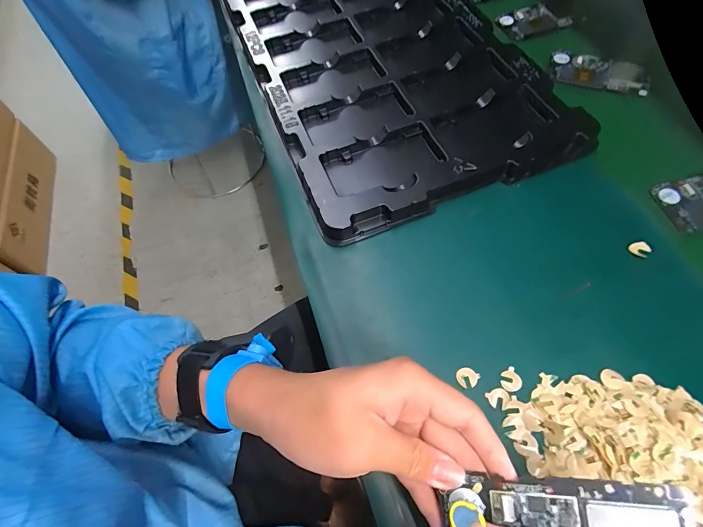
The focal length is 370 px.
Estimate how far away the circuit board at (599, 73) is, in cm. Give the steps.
Opposite edges: (550, 64), (649, 82)
Physical size ≈ 13.4 cm
Apparent size = √((649 - 550)² + (82 - 64)²) = 101 px
Distance from the camera = focal length × physical size / apparent size = 370 × 13.4 / 101 = 49.1 cm
